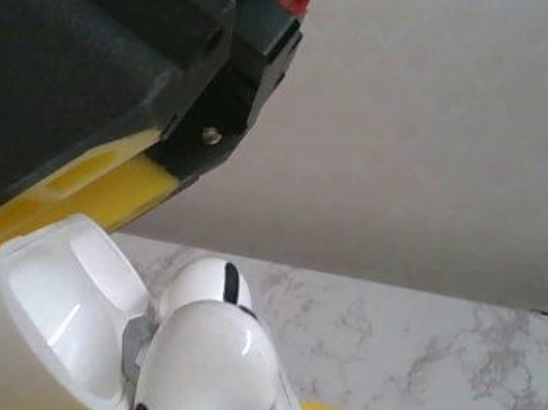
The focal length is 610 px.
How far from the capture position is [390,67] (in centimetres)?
64.7

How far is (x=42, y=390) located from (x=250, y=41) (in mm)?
62

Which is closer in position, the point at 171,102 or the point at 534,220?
the point at 171,102

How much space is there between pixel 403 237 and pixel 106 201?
2.044 ft

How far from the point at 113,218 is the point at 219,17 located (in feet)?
0.270

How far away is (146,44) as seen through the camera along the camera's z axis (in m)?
0.069

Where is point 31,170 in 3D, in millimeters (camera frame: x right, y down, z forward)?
(-26, -4, 62)

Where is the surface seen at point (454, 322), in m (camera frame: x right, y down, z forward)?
(0.180, 0.119, 0.628)

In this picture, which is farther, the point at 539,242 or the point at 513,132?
the point at 539,242

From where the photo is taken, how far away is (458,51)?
623 mm

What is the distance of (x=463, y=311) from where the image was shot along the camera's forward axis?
2.114ft

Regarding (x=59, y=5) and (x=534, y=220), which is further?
(x=534, y=220)

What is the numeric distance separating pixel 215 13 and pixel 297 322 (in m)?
0.566

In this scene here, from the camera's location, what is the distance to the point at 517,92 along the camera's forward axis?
62.6 cm

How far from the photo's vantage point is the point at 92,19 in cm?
6.4

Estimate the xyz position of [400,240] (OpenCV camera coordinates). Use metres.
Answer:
(0.147, 0.043, 0.738)

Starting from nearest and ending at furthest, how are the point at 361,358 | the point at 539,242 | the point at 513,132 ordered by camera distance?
the point at 361,358, the point at 513,132, the point at 539,242

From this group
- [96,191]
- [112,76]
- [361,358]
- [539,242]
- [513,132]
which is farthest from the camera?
[539,242]

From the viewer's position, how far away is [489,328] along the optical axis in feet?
2.035

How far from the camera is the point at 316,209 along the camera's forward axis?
75.0 centimetres

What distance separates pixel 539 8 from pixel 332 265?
0.359 m

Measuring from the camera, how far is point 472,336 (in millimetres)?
609

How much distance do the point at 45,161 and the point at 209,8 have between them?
2.5 centimetres
